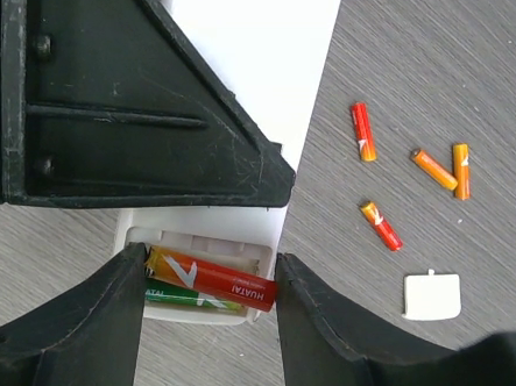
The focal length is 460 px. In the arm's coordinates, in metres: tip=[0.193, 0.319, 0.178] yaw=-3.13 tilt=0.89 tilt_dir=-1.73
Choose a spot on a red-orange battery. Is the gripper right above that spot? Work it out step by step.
Red-orange battery: at (217, 281)
Spot straight below the gripper: (209, 260)
Gap right in the picture ≈ 0.001 m
Gap up in the picture ≈ -0.006 m
Picture right, in the arm's axes = (cos(yaw), sin(yaw)) = (cos(-3.13), sin(-3.13)) = (-1.000, -0.012)
Picture up, in the arm's axes = (-sin(yaw), cos(yaw)) = (0.012, -1.000)
Move = gap right × picture right + gap up × picture up = 0.001 × (-1.000, -0.012) + (-0.006) × (0.012, -1.000) = (-0.001, 0.006) m
Target = tip + move = (0.193, 0.319) + (-0.001, 0.006) = (0.192, 0.325) m
Distance to move = √((-0.001)² + 0.006²) = 0.006 m
Lined up (within 0.02 m)? 0.006 < 0.02, so yes
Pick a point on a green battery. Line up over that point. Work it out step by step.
Green battery: at (176, 298)
Spot straight below the gripper: (209, 260)
Gap right in the picture ≈ -0.010 m
Gap up in the picture ≈ -0.013 m
Picture right, in the arm's axes = (cos(yaw), sin(yaw)) = (cos(-3.13), sin(-3.13)) = (-1.000, -0.012)
Picture up, in the arm's axes = (-sin(yaw), cos(yaw)) = (0.012, -1.000)
Move = gap right × picture right + gap up × picture up = -0.010 × (-1.000, -0.012) + (-0.013) × (0.012, -1.000) = (0.010, 0.013) m
Target = tip + move = (0.193, 0.319) + (0.010, 0.013) = (0.203, 0.332) m
Distance to move = √(0.010² + 0.013²) = 0.016 m
Already lined up (within 0.02 m)? 0.016 < 0.02, so yes
